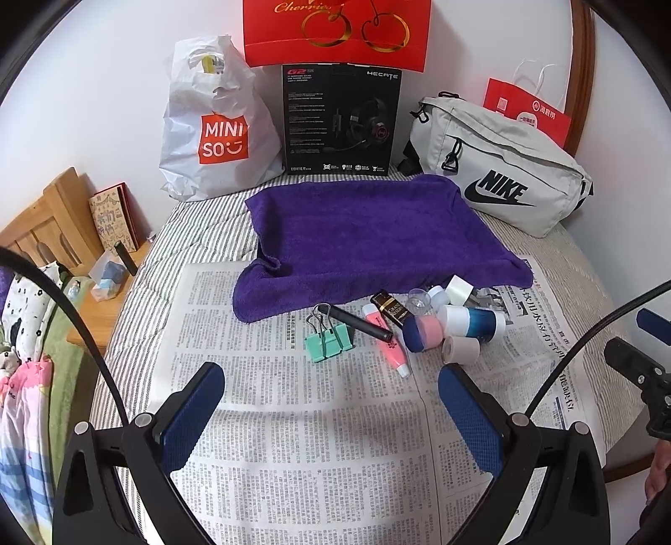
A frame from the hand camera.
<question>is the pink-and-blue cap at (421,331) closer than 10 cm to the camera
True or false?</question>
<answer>false</answer>
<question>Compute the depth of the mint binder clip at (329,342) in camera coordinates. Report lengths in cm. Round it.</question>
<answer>around 24 cm</answer>
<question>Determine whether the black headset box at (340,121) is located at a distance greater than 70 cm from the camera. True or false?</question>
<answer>false</answer>
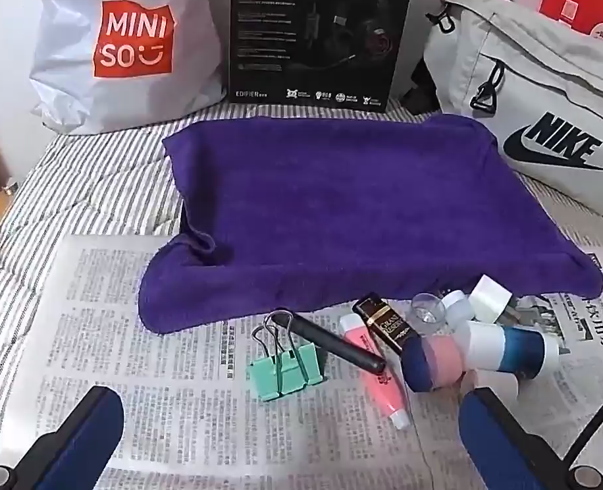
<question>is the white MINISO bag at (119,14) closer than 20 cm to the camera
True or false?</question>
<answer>false</answer>
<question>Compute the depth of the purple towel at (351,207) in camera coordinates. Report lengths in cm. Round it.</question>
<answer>around 37 cm</answer>
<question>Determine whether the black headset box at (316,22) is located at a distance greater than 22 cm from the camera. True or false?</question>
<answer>true</answer>
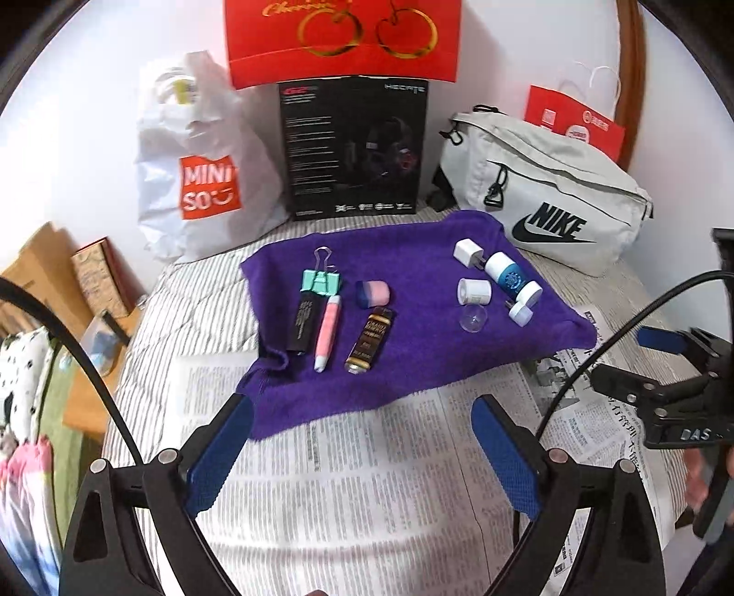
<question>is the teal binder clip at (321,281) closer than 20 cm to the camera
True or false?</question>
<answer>false</answer>
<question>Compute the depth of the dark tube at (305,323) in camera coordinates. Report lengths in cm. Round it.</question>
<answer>around 28 cm</answer>
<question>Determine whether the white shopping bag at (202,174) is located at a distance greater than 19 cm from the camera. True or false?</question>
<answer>true</answer>
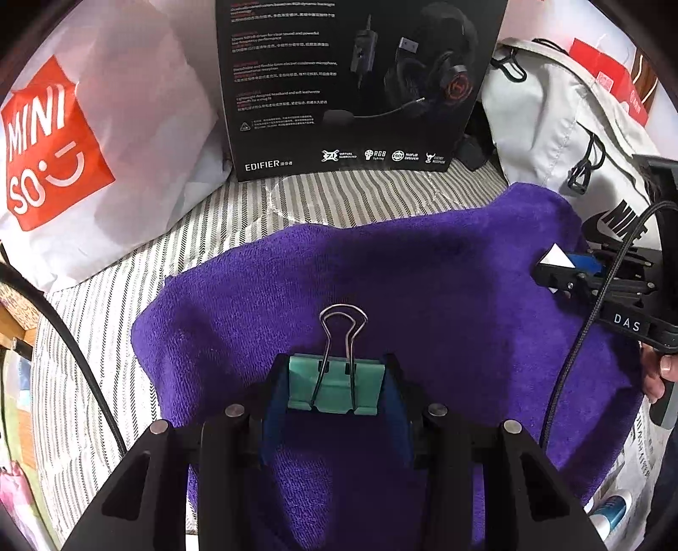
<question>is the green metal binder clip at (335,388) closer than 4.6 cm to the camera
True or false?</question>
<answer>false</answer>
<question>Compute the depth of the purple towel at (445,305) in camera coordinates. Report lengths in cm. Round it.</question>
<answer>around 15 cm</answer>
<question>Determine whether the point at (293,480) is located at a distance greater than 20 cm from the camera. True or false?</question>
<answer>false</answer>
